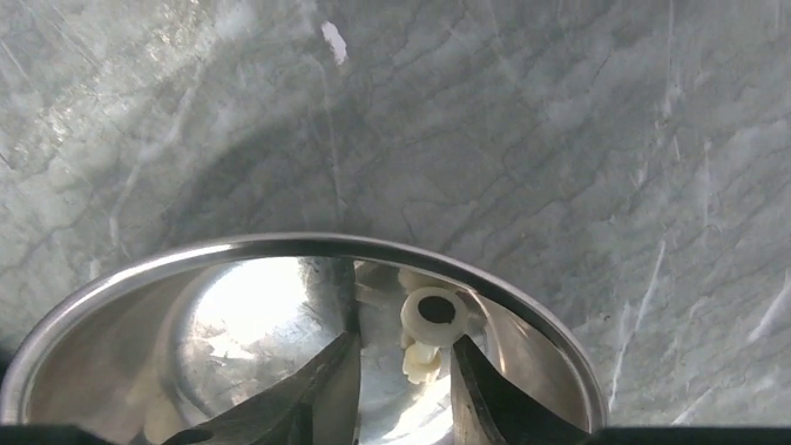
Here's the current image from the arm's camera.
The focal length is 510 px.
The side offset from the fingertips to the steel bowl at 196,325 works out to 2 inches to the left.
